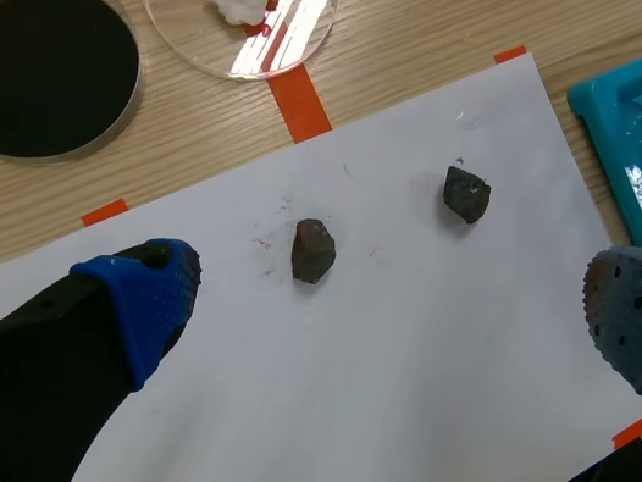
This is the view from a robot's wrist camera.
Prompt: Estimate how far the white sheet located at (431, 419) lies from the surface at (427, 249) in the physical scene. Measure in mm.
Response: About 83 millimeters.

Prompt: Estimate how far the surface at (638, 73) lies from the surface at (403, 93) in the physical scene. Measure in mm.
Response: About 127 millimeters.

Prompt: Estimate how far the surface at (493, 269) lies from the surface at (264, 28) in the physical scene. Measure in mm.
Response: About 163 millimeters.

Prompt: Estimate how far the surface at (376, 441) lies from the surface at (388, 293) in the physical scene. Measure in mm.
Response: About 70 millimeters.

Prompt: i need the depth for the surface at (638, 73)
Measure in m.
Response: About 0.247 meters.

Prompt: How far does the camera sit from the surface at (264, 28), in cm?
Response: About 23.3 centimeters.

